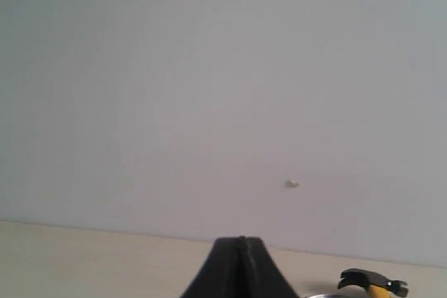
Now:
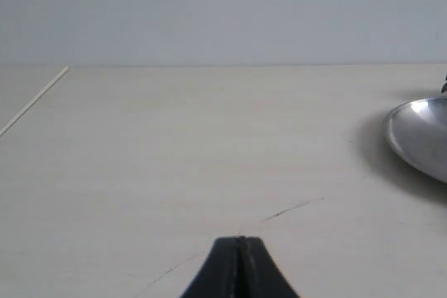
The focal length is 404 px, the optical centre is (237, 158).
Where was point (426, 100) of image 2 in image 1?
[323, 296]
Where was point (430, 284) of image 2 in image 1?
out of view
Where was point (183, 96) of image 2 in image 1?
[94, 265]
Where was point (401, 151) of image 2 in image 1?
out of view
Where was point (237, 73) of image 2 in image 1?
[155, 244]
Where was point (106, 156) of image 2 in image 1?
out of view
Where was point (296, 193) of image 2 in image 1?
out of view
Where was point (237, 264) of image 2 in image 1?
on the gripper
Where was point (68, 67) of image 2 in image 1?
out of view
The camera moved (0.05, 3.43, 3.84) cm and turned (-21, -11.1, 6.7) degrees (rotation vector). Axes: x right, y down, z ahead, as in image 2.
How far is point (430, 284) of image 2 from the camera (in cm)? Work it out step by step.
In image 1: out of view, so can't triangulate
Depth ≈ 31.0 cm
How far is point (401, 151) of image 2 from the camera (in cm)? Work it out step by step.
In image 1: out of view, so can't triangulate
Depth ≈ 44.4 cm
